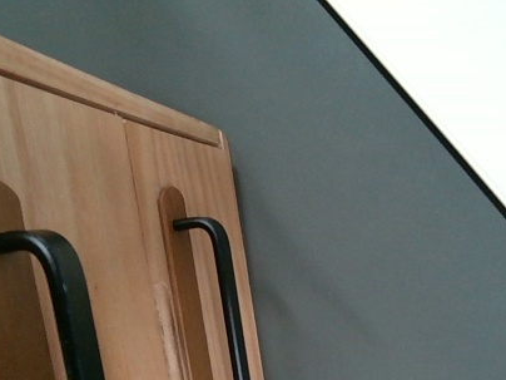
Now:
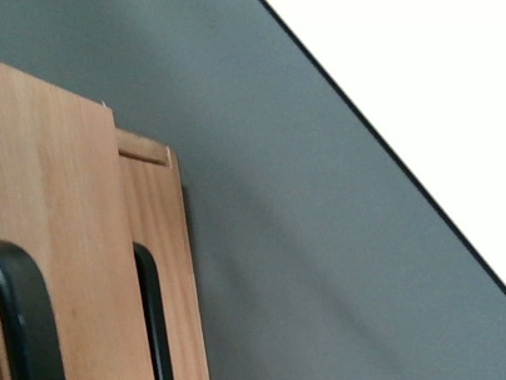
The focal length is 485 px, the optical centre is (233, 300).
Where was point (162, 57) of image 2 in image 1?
[212, 45]
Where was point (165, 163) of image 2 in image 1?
[219, 145]
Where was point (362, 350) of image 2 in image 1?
[406, 318]
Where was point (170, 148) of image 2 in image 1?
[222, 132]
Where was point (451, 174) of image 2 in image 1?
[492, 151]
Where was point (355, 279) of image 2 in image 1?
[399, 251]
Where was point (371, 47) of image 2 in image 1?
[416, 32]
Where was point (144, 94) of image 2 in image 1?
[195, 81]
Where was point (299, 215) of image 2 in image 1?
[346, 192]
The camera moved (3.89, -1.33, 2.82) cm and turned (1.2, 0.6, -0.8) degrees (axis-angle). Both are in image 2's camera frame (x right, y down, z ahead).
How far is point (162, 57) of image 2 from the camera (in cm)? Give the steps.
In image 1: (212, 45)
Lens distortion: small
Corrected for the turn = (212, 45) rotated by (-1.2, -0.6, 0.8) degrees = (211, 57)
Shift in x = 211 − 162 = 49 px
Pixels from centre = 211 − 233 = -22 px
Depth = (focal length × move right − pixels from centre × move ahead) / shift = (485 × 3.89 − (-22) × 2.82) / 49 = (1886.65 − (-62.04)) / 49 = 1948.69 / 49 = 39.8 cm
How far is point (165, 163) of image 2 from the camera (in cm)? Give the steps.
In image 1: (219, 145)
Lens distortion: small
Corrected for the turn = (219, 145) rotated by (-1.2, -0.6, 0.8) degrees = (216, 156)
Shift in x = 216 − 165 = 51 px
Pixels from centre = 216 − 233 = -17 px
Depth = (focal length × move right − pixels from centre × move ahead) / shift = (485 × 3.89 − (-17) × 2.82) / 51 = (1886.65 − (-47.94)) / 51 = 1934.59 / 51 = 37.9 cm
